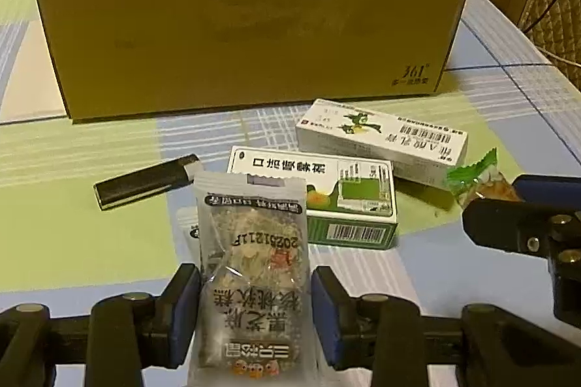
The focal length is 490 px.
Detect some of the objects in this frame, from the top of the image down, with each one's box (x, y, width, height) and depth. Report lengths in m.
green and white box: [296, 99, 171, 88], 0.319 m
green and white box: [228, 146, 170, 103], 0.308 m
black lighter: [94, 154, 109, 56], 0.339 m

